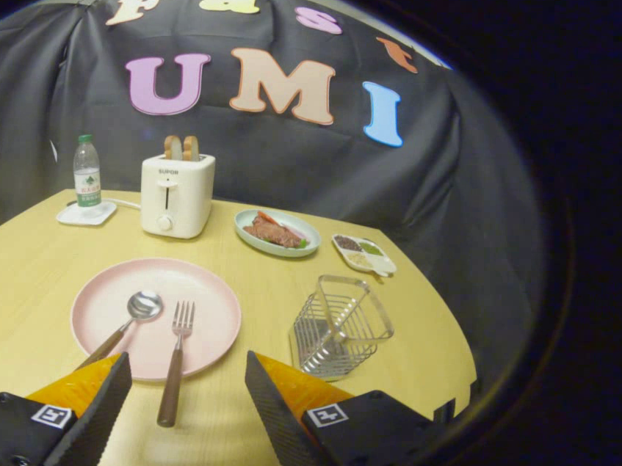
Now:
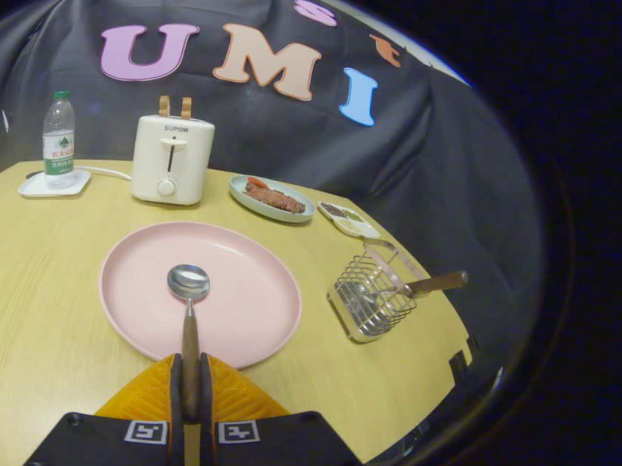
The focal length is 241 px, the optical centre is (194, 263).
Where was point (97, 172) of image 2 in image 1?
[122, 205]
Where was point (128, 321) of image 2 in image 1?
[91, 325]
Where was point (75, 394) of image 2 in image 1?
[39, 364]
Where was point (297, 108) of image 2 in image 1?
[320, 133]
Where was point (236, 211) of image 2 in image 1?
[235, 245]
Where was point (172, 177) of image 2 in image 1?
[170, 214]
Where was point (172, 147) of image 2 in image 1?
[167, 188]
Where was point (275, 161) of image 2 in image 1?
[301, 190]
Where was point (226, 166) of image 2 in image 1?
[248, 197]
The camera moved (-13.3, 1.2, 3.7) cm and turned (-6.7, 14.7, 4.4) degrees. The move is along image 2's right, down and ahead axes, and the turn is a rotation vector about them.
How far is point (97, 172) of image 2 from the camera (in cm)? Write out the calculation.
Match in image 1: (122, 205)
Lens distortion: too large to triangulate
Depth by eye ≈ 51.3 cm
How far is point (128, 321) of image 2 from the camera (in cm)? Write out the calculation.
Match in image 1: (91, 325)
Lens distortion: too large to triangulate
Depth by eye ≈ 21.1 cm
